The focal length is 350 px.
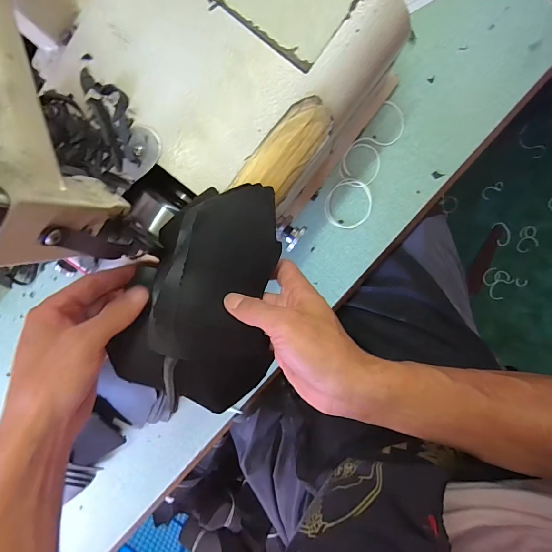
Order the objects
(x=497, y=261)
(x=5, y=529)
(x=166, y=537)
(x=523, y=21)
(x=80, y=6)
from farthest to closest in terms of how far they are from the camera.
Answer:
(x=497, y=261) → (x=166, y=537) → (x=523, y=21) → (x=80, y=6) → (x=5, y=529)

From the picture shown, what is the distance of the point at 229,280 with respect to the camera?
0.295 metres

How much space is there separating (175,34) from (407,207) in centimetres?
30.9

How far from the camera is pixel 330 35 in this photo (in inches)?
11.03

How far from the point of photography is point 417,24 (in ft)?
1.344

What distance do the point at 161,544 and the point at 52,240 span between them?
112.1cm

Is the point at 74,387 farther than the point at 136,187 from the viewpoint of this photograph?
No

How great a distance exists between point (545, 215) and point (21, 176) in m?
1.722

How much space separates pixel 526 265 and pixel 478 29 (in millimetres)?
1214

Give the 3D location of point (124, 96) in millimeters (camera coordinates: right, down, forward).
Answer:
(-128, -152, 295)

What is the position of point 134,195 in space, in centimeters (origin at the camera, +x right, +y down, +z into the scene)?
(-12.8, -7.2, 31.4)

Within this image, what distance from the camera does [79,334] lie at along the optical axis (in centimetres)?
23.3

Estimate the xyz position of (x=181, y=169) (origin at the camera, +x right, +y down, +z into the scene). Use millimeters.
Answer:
(-81, -92, 299)

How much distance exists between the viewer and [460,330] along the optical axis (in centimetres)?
43.8

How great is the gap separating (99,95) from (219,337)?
229mm

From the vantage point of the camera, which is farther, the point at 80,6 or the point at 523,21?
the point at 523,21

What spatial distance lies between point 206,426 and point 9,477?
29.0 cm

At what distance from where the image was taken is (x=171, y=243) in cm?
29.8

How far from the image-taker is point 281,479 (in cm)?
43.0

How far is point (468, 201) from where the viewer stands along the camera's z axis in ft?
4.122

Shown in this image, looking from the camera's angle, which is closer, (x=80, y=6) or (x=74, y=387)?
(x=74, y=387)

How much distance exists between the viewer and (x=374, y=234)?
0.441 metres

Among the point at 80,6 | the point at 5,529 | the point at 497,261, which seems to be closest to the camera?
the point at 5,529
